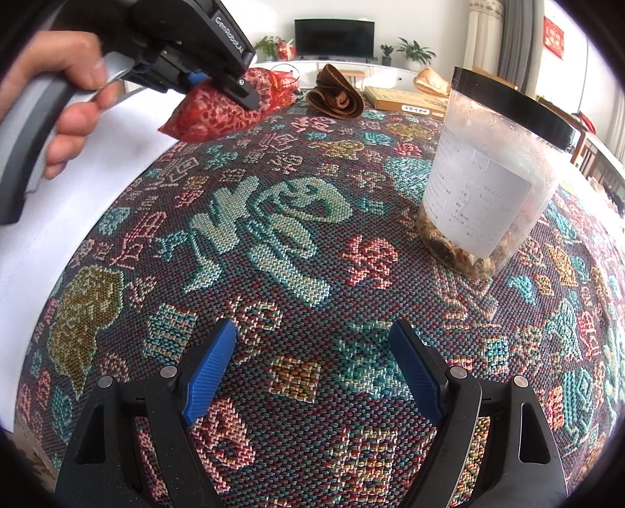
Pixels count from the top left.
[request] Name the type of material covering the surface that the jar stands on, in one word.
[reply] Fabric
[request] How far off is the point at (213, 451) from whoever took this picture (millimetres)? A rough figure will do. Number only.
[reply] 79
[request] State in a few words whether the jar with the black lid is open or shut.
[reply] Shut, with its lid on
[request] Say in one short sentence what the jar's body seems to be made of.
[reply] The jar's body seems to be made of clear plastic or glass.
[request] Tell me which of the pouch at (219, 110) and the point at (121, 355) sits nearer to the lens.
[reply] point at (121, 355)
[request] Depth to the point at (317, 258), please. Report lengths in millimetres. A rough figure will do. Number only.
[reply] 151
[request] The point at (420, 124) — depth (millimetres)? A rough figure will do. Number only.
[reply] 307
